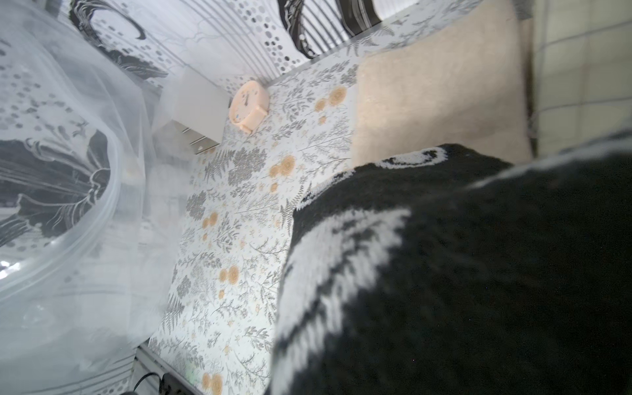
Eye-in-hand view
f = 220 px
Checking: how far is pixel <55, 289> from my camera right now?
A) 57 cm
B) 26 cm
A) 57 cm

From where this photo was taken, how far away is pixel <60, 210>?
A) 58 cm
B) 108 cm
A) 58 cm

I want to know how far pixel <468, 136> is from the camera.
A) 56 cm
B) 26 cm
B) 26 cm

